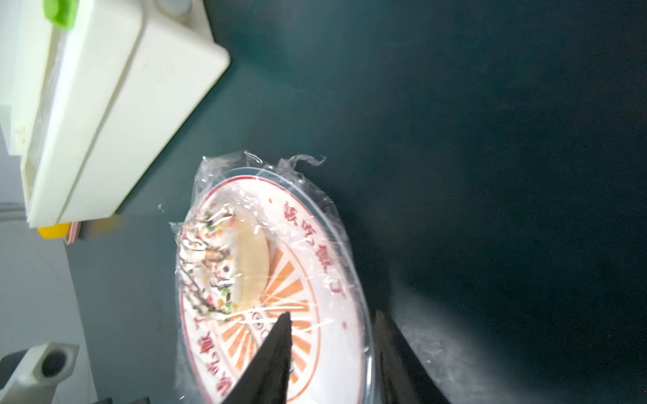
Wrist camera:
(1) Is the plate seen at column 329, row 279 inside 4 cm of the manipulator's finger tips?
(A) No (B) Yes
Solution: (B)
